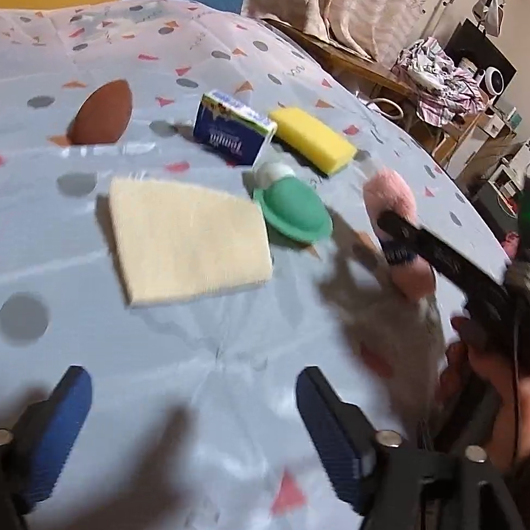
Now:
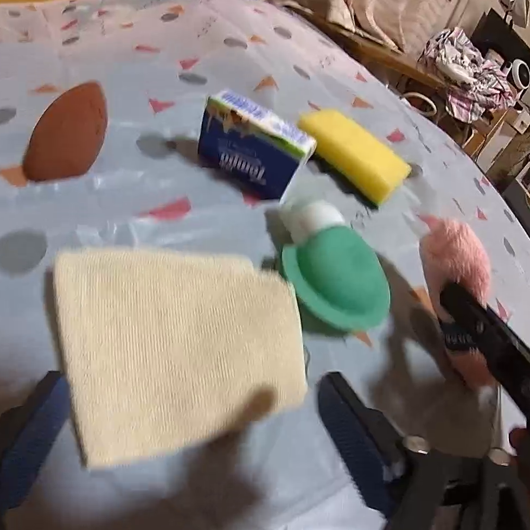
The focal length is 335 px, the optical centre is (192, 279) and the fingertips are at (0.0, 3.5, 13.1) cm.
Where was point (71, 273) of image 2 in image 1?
[120, 190]
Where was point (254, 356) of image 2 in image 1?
[237, 244]
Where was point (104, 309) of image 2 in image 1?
[143, 211]
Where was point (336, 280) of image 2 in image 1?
[290, 207]
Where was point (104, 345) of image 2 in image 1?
[143, 231]
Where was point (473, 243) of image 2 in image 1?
[400, 184]
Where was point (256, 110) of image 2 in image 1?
[235, 104]
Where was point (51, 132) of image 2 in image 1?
[92, 111]
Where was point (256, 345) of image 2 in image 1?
[238, 237]
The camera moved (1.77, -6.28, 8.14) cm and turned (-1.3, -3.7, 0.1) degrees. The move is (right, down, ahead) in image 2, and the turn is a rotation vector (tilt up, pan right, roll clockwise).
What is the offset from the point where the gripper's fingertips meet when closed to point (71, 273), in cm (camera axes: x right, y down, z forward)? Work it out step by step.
Same point in image 1: (120, 190)
Lens distortion: small
Without the rotation = (120, 190) rotated by (1.3, 3.7, -0.1) degrees = (142, 183)
Parallax in y = 183 − 273 = -90 px
Pixels from centre = 183 − 279 = -96 px
Depth = (focal length × move down − pixels from centre × move ahead) / parallax = (335 × (-6.28) − (-96) × 8.14) / (-90) = (-2103.8 − (-781.44)) / (-90) = -1322.36 / (-90) = 14.7 cm
Right of the camera ≈ -5.6 cm
Down from the camera ≈ -0.3 cm
Offset = (right, down, depth) − fingertips = (-5.6, -0.3, 14.7) − (0.0, 3.5, 13.1) = (-5.6, -3.8, 1.6) cm
Between the fingers? no
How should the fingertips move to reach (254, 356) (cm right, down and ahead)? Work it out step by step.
Same point in image 1: (237, 244)
Lens distortion: small
Without the rotation = (237, 244) rotated by (1.3, 3.7, -0.1) degrees = (259, 236)
Parallax in y = 236 − 356 = -120 px
Pixels from centre = 236 − 279 = -43 px
Depth = (focal length × move down − pixels from centre × move ahead) / parallax = (335 × (-6.28) − (-43) × 8.14) / (-120) = (-2103.8 − (-350.02)) / (-120) = -1753.78 / (-120) = 14.6 cm
Right of the camera ≈ 2.8 cm
Down from the camera ≈ 3.5 cm
Offset = (right, down, depth) − fingertips = (2.8, 3.5, 14.6) − (0.0, 3.5, 13.1) = (2.8, 0.0, 1.5) cm
Between the fingers? maybe
